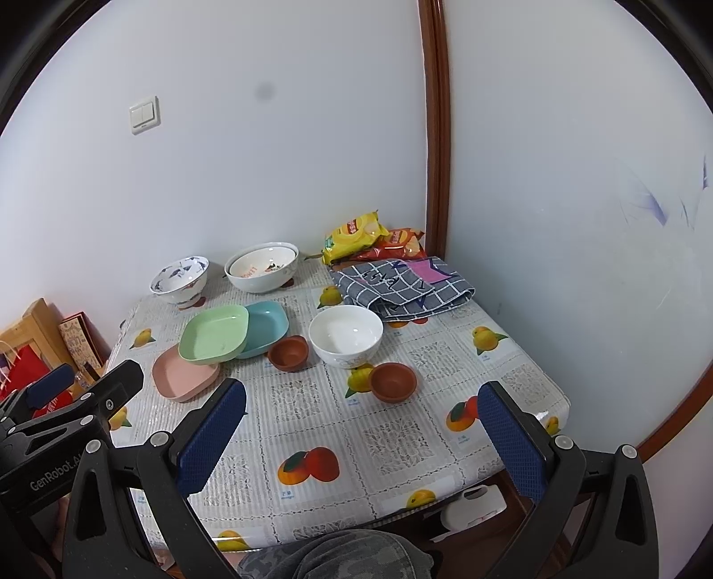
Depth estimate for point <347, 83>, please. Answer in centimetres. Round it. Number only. 56
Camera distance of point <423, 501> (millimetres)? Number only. 267
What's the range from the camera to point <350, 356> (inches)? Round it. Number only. 16
